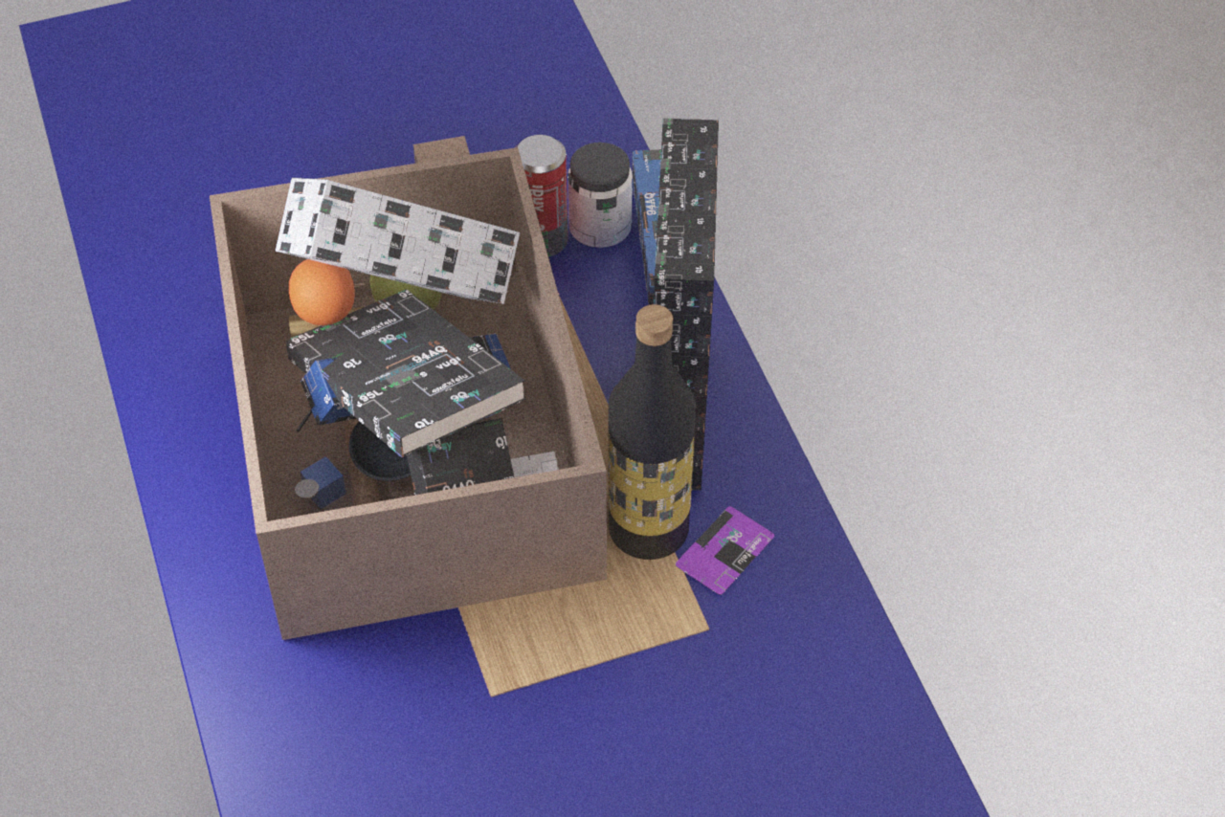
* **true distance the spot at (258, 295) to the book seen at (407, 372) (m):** 0.3
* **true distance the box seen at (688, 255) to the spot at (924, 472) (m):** 1.4
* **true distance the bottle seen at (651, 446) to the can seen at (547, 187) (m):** 0.4
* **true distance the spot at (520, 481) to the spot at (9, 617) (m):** 1.4
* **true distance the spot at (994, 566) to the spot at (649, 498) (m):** 1.3
